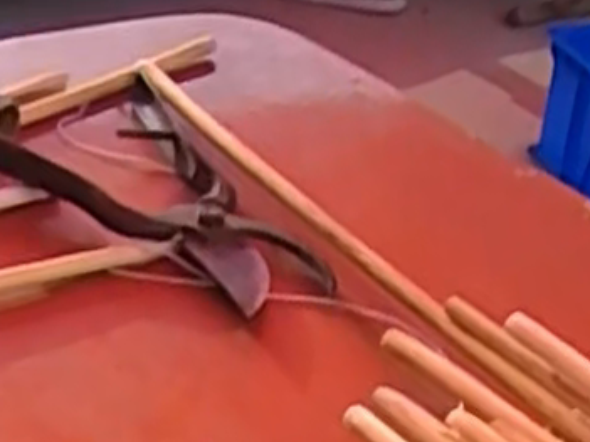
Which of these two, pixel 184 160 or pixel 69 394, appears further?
pixel 184 160

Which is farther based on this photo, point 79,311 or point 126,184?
point 126,184

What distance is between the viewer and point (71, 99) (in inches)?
24.69

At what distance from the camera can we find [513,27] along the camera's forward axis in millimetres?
1924

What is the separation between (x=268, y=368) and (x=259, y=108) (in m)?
0.257

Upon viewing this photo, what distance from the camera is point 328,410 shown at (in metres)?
0.463

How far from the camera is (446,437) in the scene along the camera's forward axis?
1.356 ft

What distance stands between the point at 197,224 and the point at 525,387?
0.164m

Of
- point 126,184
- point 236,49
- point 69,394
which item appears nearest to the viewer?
point 69,394

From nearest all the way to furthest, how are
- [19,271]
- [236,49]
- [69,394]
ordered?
[69,394], [19,271], [236,49]

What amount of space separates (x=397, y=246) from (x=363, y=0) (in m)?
1.284

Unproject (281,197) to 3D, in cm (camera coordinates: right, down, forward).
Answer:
(-0.6, -1.1, 55.3)

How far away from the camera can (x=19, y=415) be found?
17.30 inches

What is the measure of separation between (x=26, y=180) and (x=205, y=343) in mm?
127

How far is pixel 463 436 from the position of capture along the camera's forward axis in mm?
410

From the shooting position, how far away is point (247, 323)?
503 millimetres

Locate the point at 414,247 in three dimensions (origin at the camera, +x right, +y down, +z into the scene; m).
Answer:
(0.062, 0.014, 0.638)

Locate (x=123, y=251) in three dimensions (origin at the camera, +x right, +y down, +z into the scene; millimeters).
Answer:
(-74, 13, 525)

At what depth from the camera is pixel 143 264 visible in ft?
1.724

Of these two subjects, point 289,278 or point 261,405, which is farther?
point 289,278

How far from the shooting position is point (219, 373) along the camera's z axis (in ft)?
1.556

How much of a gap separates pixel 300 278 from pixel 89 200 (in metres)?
0.099
